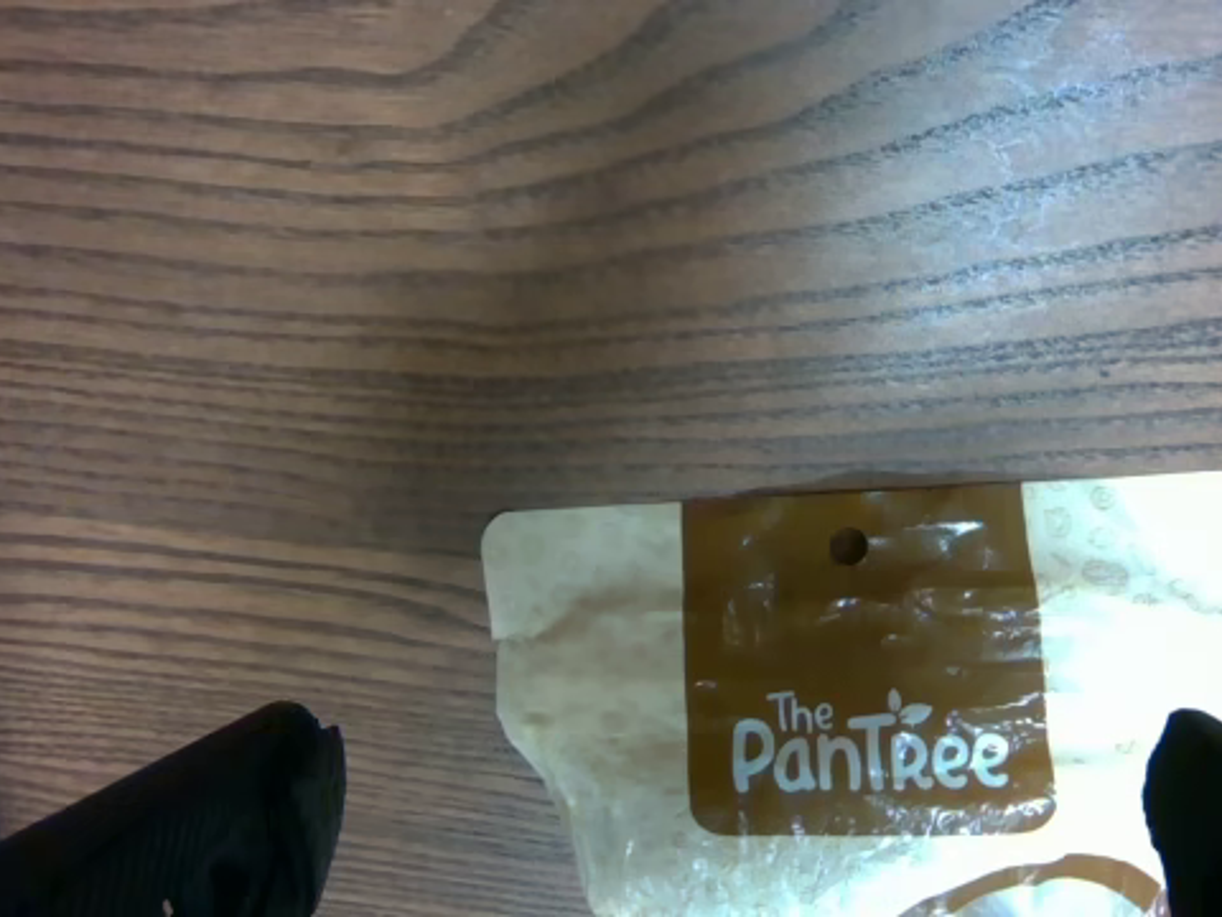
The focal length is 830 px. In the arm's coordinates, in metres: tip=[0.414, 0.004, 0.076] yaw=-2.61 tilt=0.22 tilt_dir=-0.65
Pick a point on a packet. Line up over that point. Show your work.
Packet: pixel (846, 686)
Spot straight below the gripper: (746, 531)
Error right in the image ~ 0.021 m
Error up in the image ~ -0.026 m
Image right, in the arm's axes = (cos(yaw), sin(yaw)) = (cos(-2.61), sin(-2.61)) = (-0.862, -0.507)
Image up, in the arm's axes = (-sin(yaw), cos(yaw)) = (0.507, -0.862)
Move = error right * image right + error up * image up = 0.021 * (-0.862, -0.507) + (-0.026) * (0.507, -0.862) = (-0.031, 0.012) m
Target = tip + move = (0.414, 0.004) + (-0.031, 0.012) = (0.383, 0.016) m
Length of the move = sqrt((-0.031)**2 + 0.012**2) = 0.033 m
Lined up before the move (within 0.02 m)? 0.033 >= 0.02, so no
